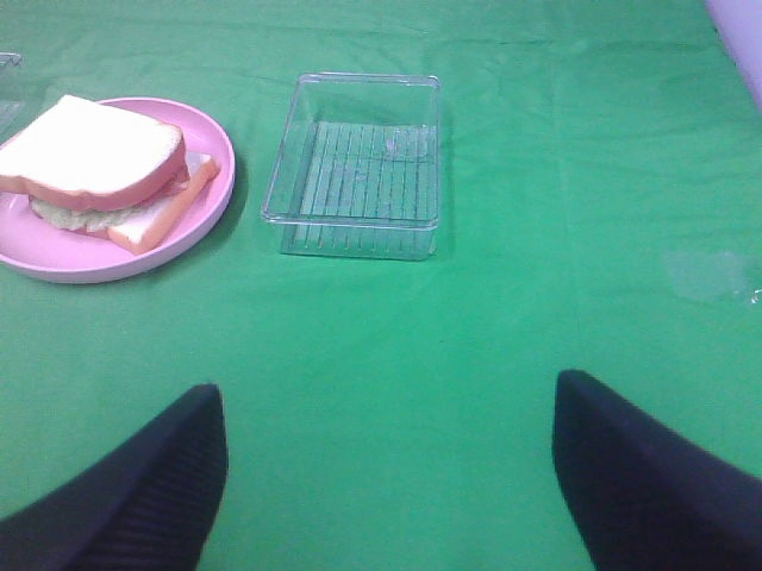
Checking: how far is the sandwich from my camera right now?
The depth is 45.7 centimeters.
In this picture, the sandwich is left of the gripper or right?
That's left.
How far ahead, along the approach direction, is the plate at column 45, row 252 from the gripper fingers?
Close to 33.8 centimeters.
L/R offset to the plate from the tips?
Estimate: 25.1 centimeters left.
